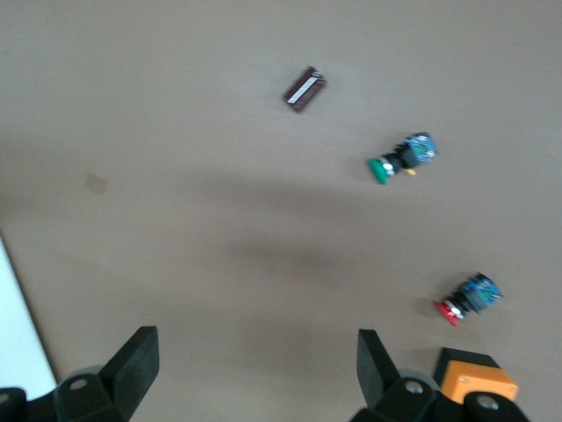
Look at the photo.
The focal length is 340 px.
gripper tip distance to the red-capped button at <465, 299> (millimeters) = 407
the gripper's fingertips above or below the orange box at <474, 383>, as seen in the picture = above
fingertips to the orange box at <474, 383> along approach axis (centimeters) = 26.1
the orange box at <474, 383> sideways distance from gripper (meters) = 0.269 to the right
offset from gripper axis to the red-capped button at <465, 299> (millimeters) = 267 to the right, 95 down
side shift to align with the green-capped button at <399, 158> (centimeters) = 15.9 to the right
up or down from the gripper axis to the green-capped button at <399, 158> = up
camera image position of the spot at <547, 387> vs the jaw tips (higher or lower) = lower
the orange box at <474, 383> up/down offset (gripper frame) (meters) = 0.201 down
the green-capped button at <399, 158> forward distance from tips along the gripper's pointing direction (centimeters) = 27.5
